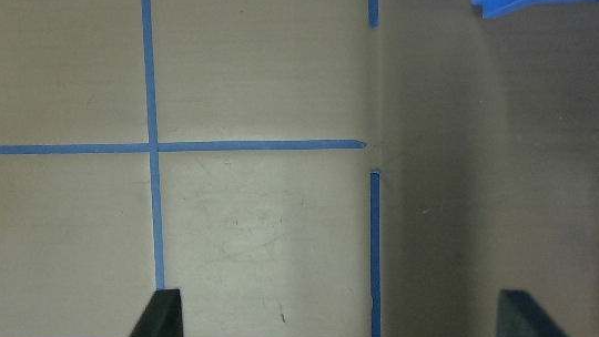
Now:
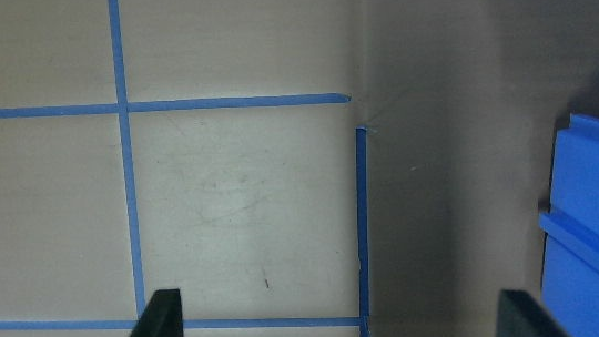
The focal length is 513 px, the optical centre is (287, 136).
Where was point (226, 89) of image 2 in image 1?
[250, 132]
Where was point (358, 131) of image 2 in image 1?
[373, 175]
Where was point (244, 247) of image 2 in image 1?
[262, 282]
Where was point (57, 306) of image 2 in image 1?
[83, 332]
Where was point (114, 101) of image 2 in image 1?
[146, 141]
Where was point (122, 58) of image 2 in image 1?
[155, 102]
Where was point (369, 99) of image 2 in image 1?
[384, 145]
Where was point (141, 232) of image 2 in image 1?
[166, 264]
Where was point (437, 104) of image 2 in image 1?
[447, 152]
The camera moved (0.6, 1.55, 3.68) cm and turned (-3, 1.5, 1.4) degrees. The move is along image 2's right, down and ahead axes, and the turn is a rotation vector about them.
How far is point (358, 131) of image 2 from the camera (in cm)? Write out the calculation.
Match in image 1: (373, 175)
Lens distortion: small
With the camera's turn undone = (373, 175) rotated by (3, -1.5, -1.4) degrees = (360, 146)
Disparity in y = 146 − 131 = 15 px
Pixels from centre = 146 − 136 = 10 px
Depth = (focal length × move down − pixels from centre × move ahead) / disparity = (513 × 1.55 − 10 × 3.68) / 15 = (795.15 − 36.8) / 15 = 758.35 / 15 = 50.6 cm
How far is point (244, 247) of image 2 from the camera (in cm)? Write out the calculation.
Match in image 1: (262, 282)
Lens distortion: small
With the camera's turn undone = (262, 282) rotated by (3, -1.5, -1.4) degrees = (252, 254)
Disparity in x = 252 − 244 = 8 px, too small to triangulate
Depth by eye ≈ 54.0 cm
